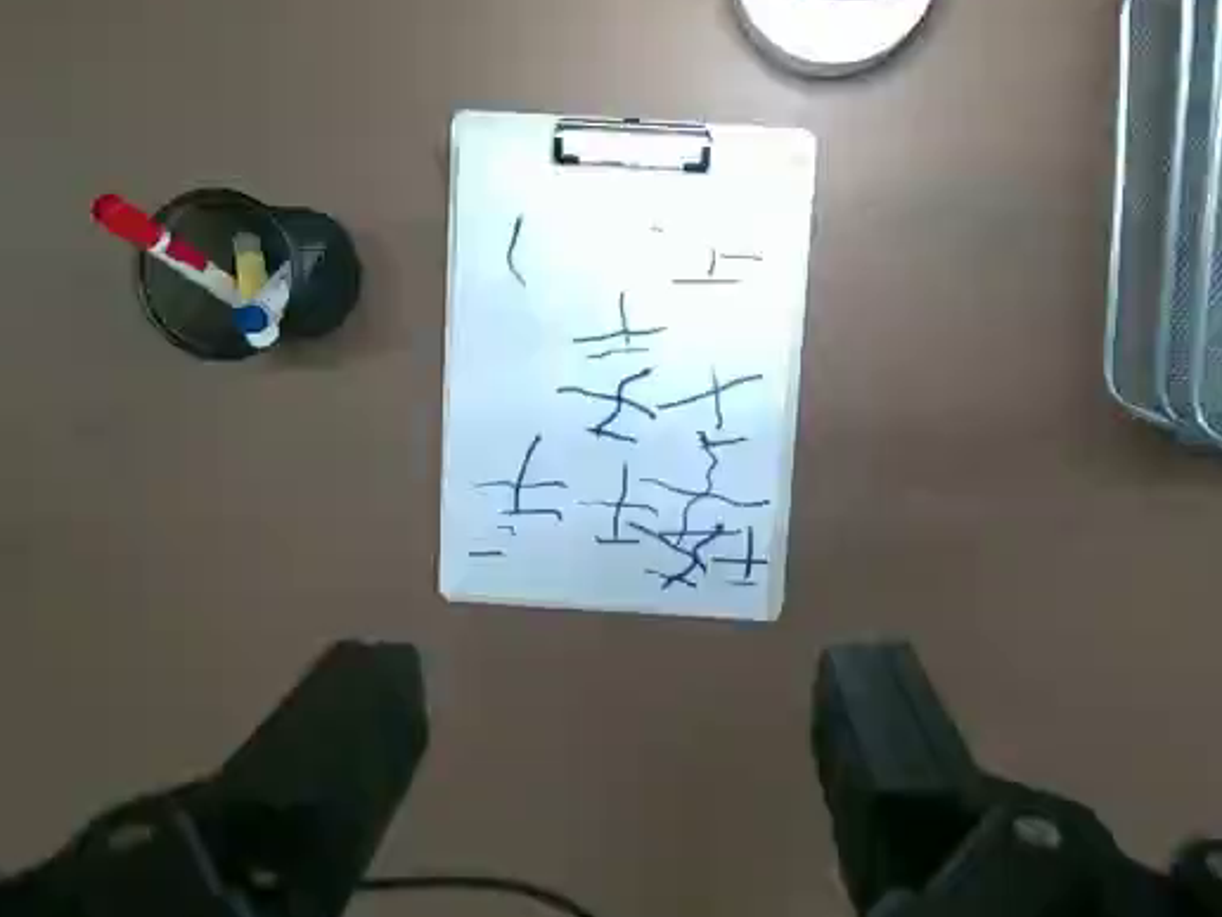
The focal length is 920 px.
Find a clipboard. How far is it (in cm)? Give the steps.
Position in the image: (626, 287)
Opposite edges: (605, 609), (635, 122)
Apparent span = sqrt((635 - 605)**2 + (609 - 122)**2) = 488 px
Actual span ~ 30.7 cm
Distance from the camera = focal length * actual span / apparent span = 920 * 30.7 / 488 = 57.9 cm
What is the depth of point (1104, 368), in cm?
51.9
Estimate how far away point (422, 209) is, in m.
0.567
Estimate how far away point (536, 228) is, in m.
0.563
